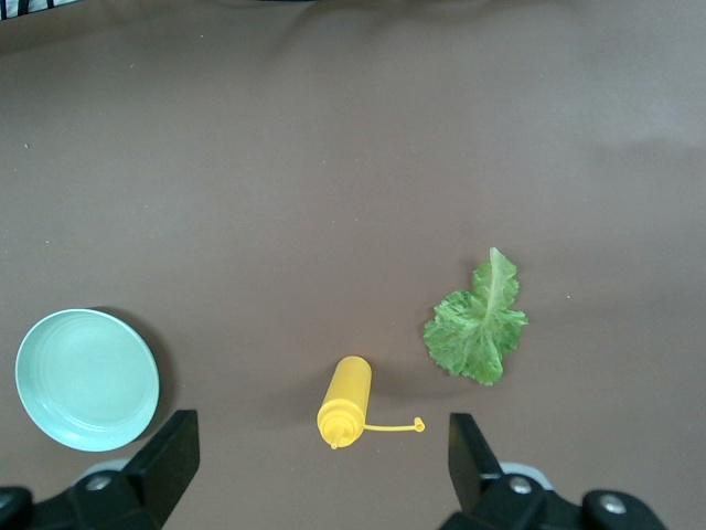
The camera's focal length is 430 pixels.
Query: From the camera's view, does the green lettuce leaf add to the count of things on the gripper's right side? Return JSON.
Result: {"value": "yes"}
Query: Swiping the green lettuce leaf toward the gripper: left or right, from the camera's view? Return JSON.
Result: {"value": "left"}
